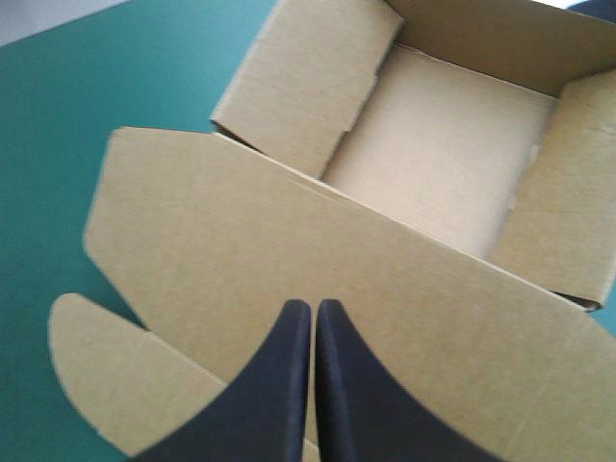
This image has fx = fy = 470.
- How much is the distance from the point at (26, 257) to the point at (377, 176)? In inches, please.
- 14.1 inches
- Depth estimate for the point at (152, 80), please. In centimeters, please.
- 51.9 centimeters
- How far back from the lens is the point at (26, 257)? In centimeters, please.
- 48.3 centimeters
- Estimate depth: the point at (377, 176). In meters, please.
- 0.429 meters
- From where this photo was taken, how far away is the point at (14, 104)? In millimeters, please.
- 548 millimeters
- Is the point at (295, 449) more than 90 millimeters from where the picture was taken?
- no
